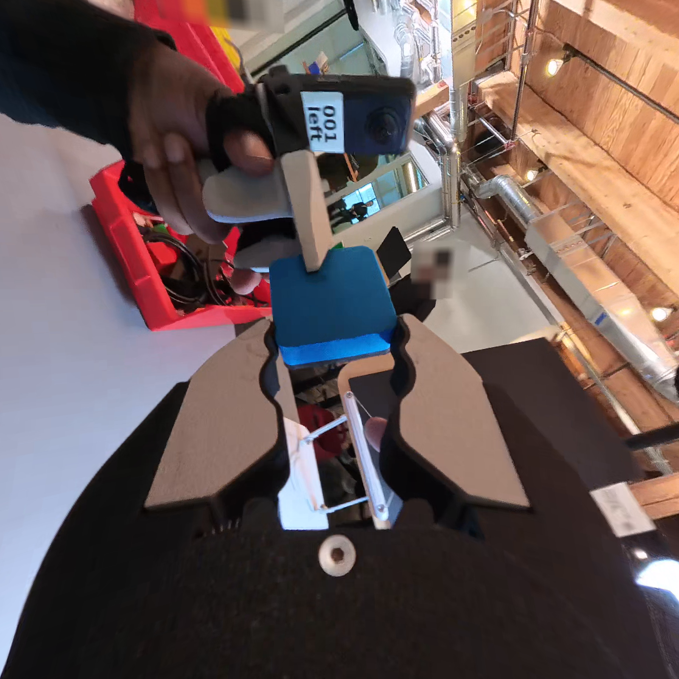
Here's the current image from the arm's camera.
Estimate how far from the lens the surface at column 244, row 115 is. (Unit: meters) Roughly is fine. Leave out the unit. 0.15
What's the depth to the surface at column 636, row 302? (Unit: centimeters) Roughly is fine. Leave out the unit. 265
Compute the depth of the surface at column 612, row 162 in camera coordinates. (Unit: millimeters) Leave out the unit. 2945
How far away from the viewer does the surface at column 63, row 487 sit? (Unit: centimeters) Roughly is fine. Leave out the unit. 25
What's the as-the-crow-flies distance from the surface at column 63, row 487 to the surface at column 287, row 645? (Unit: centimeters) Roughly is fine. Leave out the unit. 31
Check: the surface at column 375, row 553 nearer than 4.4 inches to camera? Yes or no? Yes.
